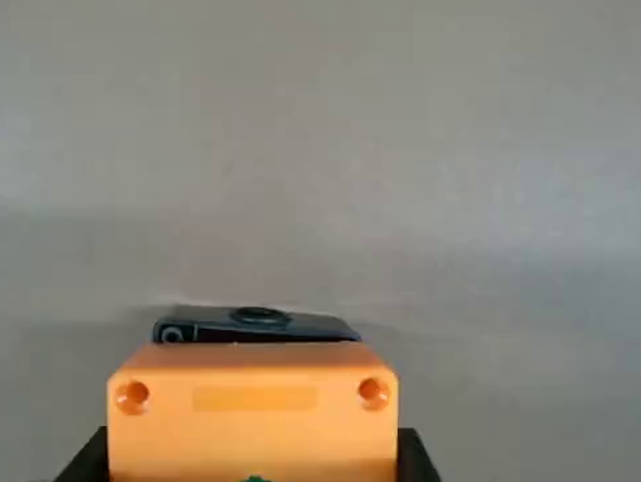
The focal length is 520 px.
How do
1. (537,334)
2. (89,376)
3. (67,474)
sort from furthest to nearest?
(537,334), (89,376), (67,474)

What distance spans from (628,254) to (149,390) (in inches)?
7.53

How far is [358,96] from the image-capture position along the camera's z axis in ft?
0.653

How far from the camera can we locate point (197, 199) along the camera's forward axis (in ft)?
0.631

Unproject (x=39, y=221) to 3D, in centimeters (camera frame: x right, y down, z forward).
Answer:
(-10.4, -0.7, 18.5)

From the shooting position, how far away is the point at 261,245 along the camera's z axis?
195mm

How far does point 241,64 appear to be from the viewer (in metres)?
0.194

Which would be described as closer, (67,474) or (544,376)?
(67,474)

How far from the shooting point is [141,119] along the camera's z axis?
0.189 metres

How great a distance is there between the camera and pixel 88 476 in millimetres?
111

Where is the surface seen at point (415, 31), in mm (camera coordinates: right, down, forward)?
(35, -79, 201)

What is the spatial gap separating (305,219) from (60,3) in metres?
0.118

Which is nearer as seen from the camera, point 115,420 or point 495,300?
point 115,420

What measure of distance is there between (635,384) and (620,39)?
13.7 centimetres

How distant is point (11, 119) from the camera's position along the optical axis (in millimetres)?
184

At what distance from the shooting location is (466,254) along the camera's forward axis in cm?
20.5

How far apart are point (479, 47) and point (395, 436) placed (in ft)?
0.493

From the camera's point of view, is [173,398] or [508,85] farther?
[508,85]

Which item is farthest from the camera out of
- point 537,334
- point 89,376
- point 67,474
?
point 537,334

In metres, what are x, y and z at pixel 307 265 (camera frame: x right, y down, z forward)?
(-0.005, 0.010, 0.198)

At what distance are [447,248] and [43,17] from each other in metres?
0.173

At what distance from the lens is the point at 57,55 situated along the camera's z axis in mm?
185

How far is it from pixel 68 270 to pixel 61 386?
1.75 inches
